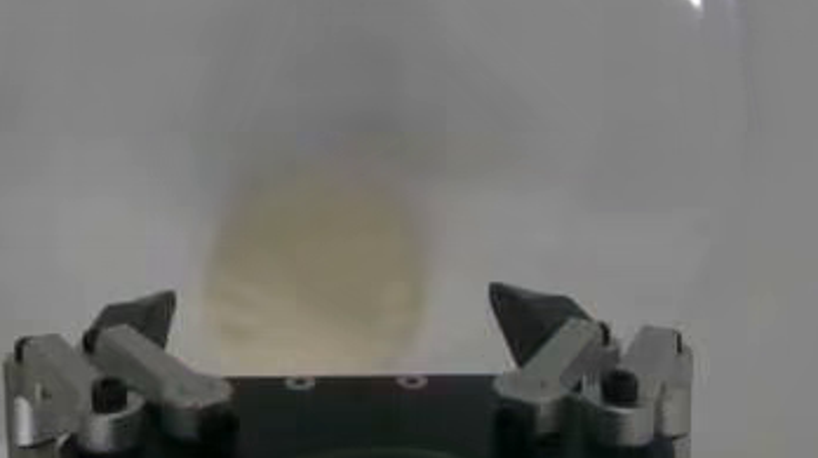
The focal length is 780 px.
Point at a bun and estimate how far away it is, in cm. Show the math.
Location: (318, 257)
Endpoints: (208, 271), (426, 271)
Size in pixels = 426 − 208 = 218 px
Real size ≈ 8.3 cm
Distance = focal length × real size / size in pixels = 780 × 8.3 / 218 = 29.7 cm
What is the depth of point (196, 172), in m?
0.27
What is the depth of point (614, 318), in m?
0.30
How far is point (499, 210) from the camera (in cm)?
29.9
